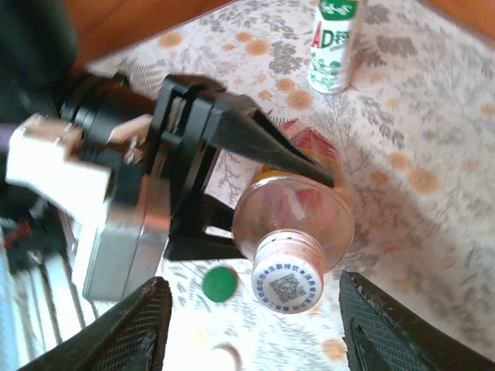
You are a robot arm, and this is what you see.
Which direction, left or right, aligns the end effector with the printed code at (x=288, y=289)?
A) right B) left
A

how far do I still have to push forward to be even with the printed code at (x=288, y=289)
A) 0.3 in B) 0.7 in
B

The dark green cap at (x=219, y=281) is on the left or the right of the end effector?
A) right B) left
B

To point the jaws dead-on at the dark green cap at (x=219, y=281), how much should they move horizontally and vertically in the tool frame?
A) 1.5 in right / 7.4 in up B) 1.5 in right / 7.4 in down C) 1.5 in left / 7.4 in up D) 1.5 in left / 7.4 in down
D

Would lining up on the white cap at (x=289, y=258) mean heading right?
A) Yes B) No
A

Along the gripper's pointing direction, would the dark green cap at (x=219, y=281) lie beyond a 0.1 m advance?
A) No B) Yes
B

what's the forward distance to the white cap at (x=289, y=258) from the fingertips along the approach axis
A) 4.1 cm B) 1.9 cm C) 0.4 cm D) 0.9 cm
B

